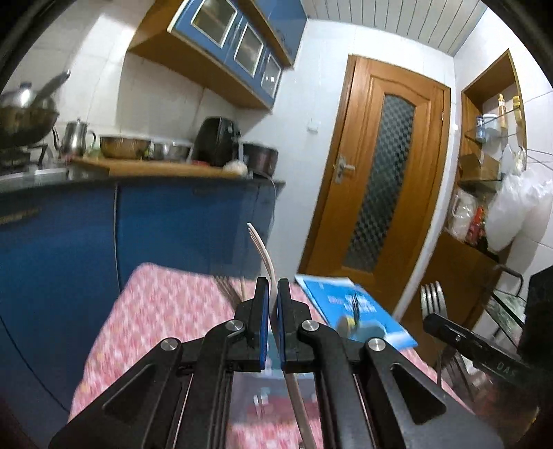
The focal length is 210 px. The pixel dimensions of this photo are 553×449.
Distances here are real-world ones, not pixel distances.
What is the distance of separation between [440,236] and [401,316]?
66.1 cm

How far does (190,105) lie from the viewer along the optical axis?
3.466 feet

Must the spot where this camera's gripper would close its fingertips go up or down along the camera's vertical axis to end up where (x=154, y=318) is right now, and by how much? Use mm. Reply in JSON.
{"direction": "down", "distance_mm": 110}

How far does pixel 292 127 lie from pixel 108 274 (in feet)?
4.778

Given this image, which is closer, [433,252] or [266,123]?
[433,252]

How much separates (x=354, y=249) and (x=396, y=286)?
0.476 m

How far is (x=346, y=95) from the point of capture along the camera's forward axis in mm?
1202

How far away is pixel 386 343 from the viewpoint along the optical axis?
6.3 cm

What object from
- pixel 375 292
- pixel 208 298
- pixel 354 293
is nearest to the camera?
pixel 208 298

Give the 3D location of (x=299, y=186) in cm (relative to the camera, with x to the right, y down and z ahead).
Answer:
(17.2, -31.8, 151.5)

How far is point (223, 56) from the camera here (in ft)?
2.398

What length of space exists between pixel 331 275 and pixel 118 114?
1612 millimetres

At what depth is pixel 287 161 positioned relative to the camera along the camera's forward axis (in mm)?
1503

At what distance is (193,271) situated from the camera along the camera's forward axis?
2.622 ft

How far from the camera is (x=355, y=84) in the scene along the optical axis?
1.131 metres

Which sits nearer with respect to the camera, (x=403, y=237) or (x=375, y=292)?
(x=403, y=237)

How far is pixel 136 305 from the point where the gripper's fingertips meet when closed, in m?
0.305

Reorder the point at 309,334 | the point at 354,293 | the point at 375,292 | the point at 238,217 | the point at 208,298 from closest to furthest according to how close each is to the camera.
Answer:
the point at 309,334 → the point at 208,298 → the point at 354,293 → the point at 238,217 → the point at 375,292

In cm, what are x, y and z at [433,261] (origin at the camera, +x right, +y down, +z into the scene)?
(105.3, 20.5, 112.8)

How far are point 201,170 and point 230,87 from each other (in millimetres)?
790

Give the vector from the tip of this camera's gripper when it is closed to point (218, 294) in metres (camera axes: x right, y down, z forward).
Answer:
(-0.117, 0.095, 0.280)

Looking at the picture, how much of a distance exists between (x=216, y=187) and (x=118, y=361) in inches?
27.43

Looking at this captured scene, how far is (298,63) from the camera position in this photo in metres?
1.302

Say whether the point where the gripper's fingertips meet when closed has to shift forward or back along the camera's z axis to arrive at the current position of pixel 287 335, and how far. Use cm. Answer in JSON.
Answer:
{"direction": "back", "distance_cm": 5.6}

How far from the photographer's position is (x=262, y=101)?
4.170 ft

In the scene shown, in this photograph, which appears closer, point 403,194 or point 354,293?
point 354,293

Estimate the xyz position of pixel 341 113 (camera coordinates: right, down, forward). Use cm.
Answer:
(45.5, -80.2, 125.4)
